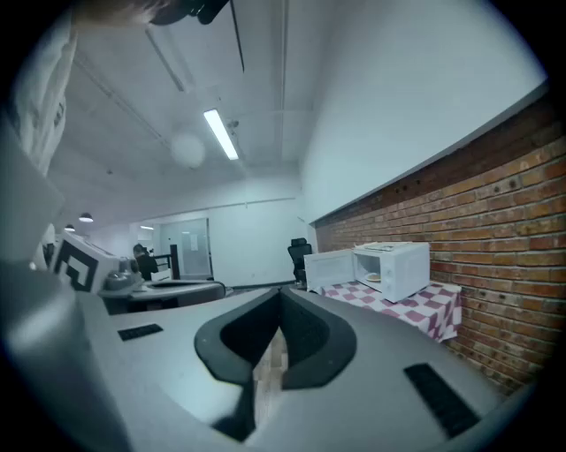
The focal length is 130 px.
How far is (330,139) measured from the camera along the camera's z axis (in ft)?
4.631

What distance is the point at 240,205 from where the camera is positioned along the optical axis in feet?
10.826

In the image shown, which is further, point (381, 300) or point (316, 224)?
point (316, 224)

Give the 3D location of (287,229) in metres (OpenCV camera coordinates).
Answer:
(0.125, 0.097, 3.305)

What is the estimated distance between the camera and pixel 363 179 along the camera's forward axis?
100.4 cm

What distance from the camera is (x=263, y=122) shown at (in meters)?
2.038

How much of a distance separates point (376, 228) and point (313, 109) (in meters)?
1.926

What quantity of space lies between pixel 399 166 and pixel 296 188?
9.298 feet

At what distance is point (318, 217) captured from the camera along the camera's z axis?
2350 mm

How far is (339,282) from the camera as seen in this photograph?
0.916 meters

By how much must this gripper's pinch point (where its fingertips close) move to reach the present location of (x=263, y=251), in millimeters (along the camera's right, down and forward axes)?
(-478, 589, 3142)

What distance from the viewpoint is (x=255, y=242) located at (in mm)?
3258

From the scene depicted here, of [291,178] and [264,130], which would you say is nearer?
[264,130]

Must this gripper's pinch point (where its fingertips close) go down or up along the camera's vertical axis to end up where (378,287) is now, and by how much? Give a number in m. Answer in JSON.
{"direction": "down", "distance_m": 0.315}

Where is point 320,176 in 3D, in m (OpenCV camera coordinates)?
(0.588, -0.766, 1.978)

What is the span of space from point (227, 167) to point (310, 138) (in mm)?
2356

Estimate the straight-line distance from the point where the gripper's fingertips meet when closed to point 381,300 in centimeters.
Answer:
76.5

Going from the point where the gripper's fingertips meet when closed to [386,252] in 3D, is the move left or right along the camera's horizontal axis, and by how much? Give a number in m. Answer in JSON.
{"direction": "right", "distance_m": 0.527}

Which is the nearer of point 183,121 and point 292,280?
point 183,121

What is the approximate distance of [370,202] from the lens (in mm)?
1145

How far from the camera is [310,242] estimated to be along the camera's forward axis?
3213 mm

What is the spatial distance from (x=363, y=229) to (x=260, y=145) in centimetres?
264.9

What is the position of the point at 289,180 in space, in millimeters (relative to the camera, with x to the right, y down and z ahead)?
(177, -1161, 3374)

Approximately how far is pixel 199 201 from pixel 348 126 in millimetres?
3640

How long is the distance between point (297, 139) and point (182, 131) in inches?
91.72

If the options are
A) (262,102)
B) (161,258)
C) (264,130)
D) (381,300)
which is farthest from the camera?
(161,258)

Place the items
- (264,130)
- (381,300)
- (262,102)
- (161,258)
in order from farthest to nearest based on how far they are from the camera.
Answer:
1. (161,258)
2. (264,130)
3. (262,102)
4. (381,300)
